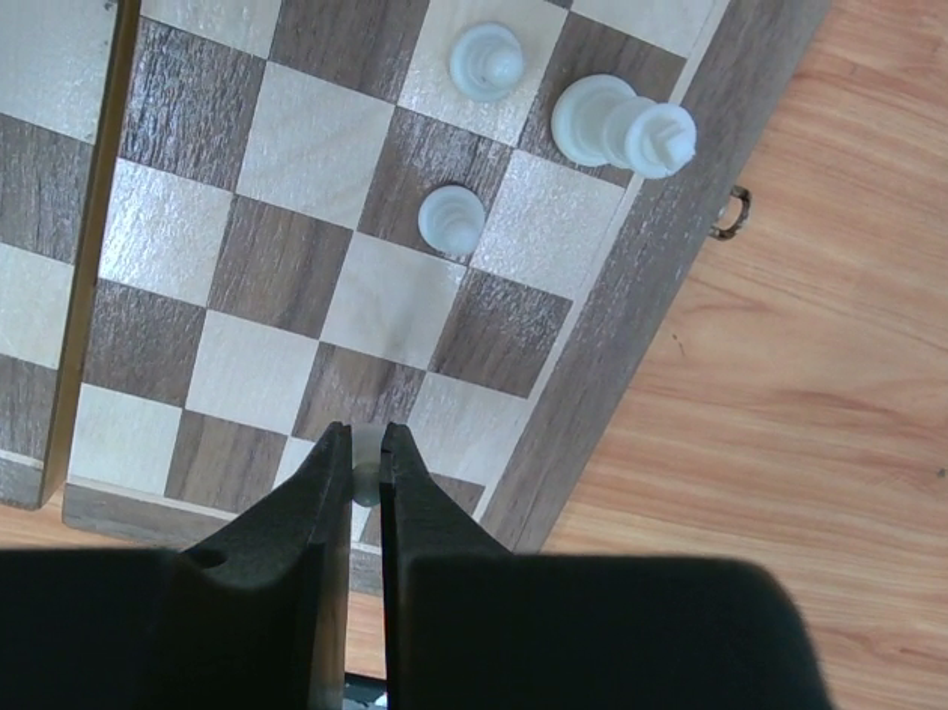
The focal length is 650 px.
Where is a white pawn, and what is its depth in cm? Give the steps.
Position in the image: (485, 66)
Edges: (450, 62), (522, 62)
Apparent size = 522 - 450 = 72 px
Physical size ≈ 1.5 cm
Distance = focal length * physical size / apparent size = 650 * 1.5 / 72 = 13.5 cm
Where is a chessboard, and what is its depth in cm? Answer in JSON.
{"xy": [289, 319], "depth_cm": 16.8}
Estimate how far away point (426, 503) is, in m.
0.096
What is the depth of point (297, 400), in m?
0.178
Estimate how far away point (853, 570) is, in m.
0.244
